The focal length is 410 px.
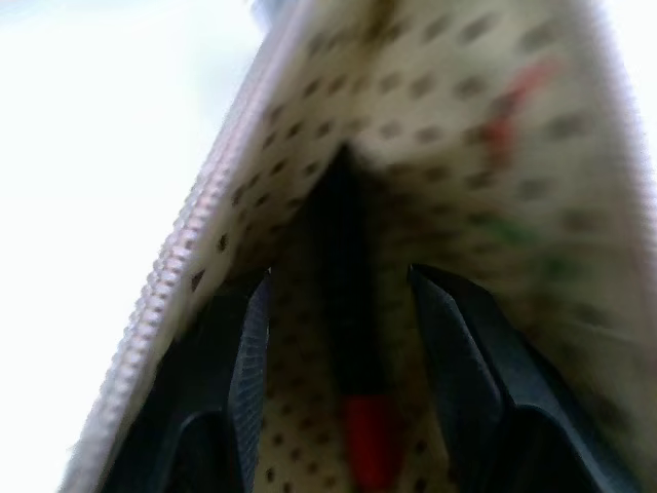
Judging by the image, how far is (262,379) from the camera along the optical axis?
0.263ft

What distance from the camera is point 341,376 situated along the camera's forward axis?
0.120 m

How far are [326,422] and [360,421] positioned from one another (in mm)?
11

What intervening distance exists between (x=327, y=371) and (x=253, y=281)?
1.98 inches

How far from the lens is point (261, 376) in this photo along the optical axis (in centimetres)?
7.9

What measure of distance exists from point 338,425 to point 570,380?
0.068 metres

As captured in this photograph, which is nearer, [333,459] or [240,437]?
[240,437]

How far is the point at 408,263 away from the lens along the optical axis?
0.115m

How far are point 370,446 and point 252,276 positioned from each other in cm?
7.3

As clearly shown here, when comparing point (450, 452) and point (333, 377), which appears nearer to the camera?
point (450, 452)

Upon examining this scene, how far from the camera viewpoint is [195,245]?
0.067 metres

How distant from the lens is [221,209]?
69mm

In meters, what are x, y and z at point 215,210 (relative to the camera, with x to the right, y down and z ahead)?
(-0.018, -0.006, 0.067)

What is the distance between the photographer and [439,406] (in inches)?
3.07

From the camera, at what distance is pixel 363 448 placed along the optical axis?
0.123 m

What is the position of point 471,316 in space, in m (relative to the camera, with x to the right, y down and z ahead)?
(0.026, 0.012, 0.070)

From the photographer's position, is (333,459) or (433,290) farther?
(333,459)

